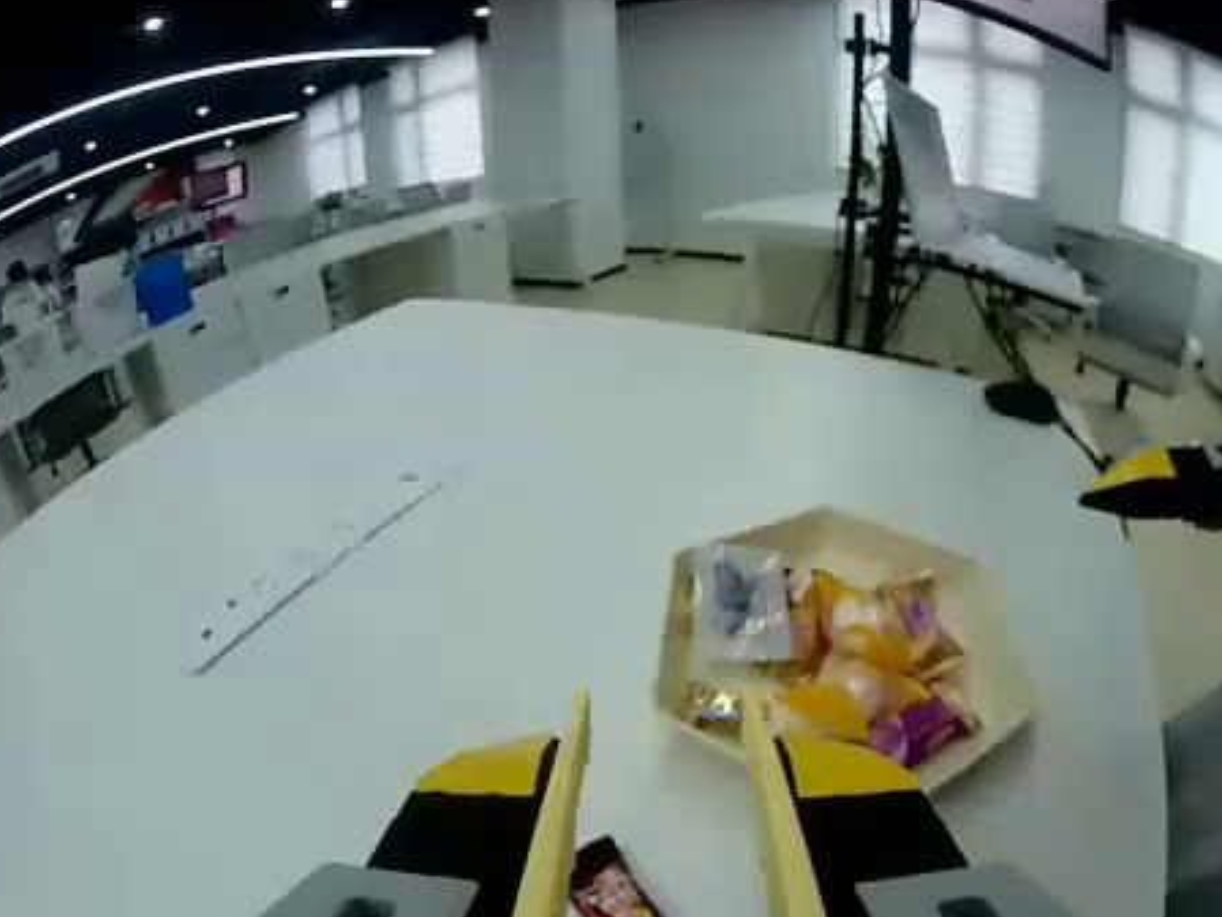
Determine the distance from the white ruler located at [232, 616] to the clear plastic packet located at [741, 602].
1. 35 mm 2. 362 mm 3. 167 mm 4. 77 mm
2. 362 mm
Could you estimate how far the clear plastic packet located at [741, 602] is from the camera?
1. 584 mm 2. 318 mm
2. 318 mm
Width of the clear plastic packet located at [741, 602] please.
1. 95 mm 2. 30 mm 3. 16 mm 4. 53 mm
4. 53 mm
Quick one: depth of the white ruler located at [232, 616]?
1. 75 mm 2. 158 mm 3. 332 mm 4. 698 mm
3. 332 mm
